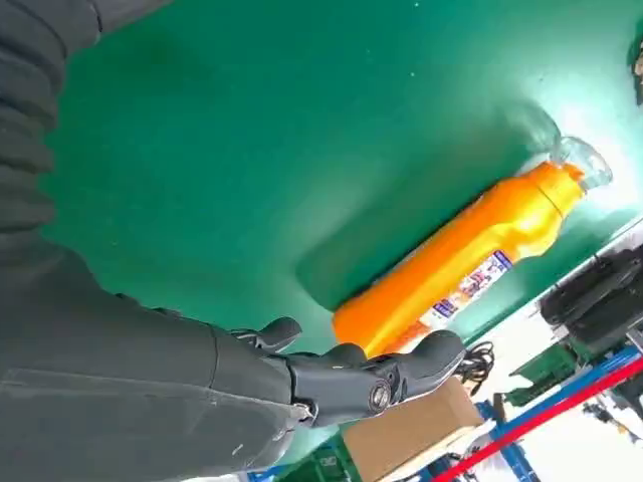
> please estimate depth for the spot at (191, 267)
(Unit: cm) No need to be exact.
The camera is 32 centimetres from the spot at (191, 267).
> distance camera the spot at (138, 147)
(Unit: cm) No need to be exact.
That's 23 centimetres.
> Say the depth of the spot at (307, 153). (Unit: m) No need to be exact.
About 0.28 metres from the camera.
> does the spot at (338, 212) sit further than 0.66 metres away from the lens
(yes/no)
no
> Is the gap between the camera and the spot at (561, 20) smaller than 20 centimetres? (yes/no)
no
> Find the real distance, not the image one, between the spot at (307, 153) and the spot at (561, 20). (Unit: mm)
The distance is about 197 millimetres.
